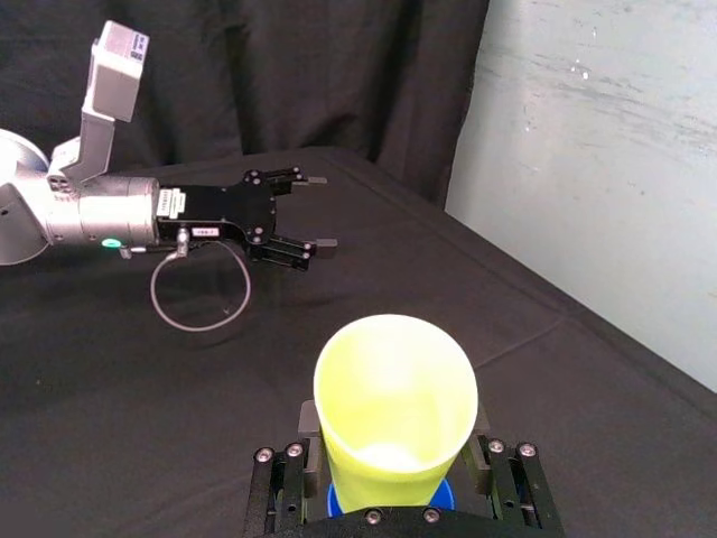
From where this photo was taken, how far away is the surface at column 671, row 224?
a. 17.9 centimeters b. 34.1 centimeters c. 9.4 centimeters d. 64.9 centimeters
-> d
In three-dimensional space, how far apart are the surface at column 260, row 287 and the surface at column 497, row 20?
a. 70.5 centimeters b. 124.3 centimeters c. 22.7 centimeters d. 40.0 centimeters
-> a
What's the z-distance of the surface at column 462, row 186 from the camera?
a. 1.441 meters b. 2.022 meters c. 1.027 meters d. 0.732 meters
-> c
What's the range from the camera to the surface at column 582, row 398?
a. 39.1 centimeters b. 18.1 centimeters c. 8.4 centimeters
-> a
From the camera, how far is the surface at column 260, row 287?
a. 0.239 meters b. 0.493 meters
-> b
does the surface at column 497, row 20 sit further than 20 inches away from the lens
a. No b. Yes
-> b
